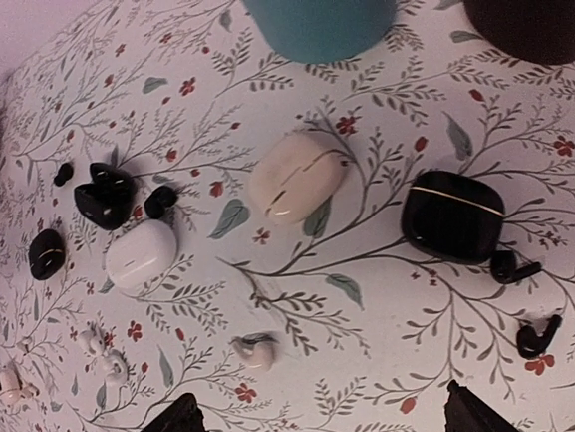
**Question:** If the small glossy black earbud at column 162, row 199 is going to bump into the tiny black earbud at column 65, row 174 by moving sideways, it has to move which way in the picture, right or left?
A) left
B) right
**Answer:** A

**Question:** Of the small glossy black earbud at column 162, row 199 and the tiny black earbud at column 65, row 174, how many sit further left in the photo than the tiny black earbud at column 65, row 174: none or one?
A) one
B) none
**Answer:** B

